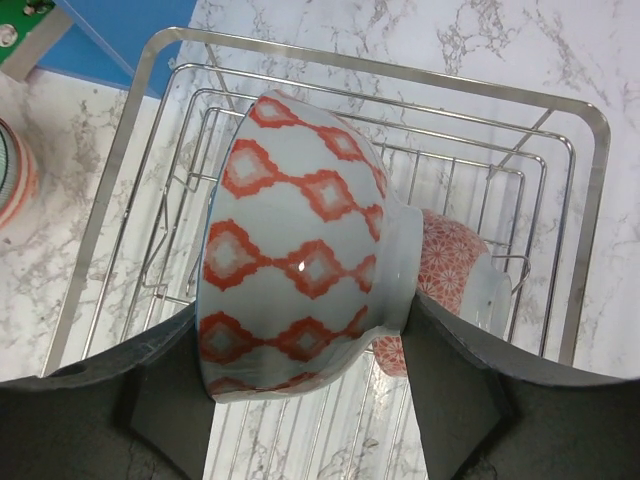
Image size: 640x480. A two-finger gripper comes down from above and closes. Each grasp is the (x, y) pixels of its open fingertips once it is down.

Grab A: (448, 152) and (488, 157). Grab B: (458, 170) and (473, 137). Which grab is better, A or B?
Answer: B

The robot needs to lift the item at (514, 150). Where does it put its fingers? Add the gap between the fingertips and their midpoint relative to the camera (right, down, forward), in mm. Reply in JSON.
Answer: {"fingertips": [[467, 165], [489, 135]], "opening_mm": 31, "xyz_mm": [128, -72, 311]}

